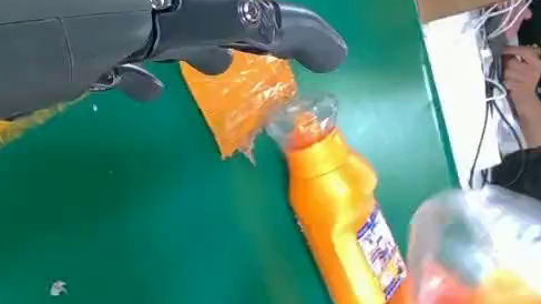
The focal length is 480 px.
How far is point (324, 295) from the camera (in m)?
0.472
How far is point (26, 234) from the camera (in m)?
0.267
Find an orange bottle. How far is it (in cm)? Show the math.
Position in the image: (333, 178)
Edges: (300, 222), (374, 190)
Span in pixels = √((374 − 300)² + (222 − 190)²) = 81 px
Actual span ≈ 6.9 cm
Distance from the camera = focal length × actual span ÷ span in pixels = 480 × 6.9 ÷ 81 = 40.9 cm
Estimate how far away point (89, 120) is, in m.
0.300
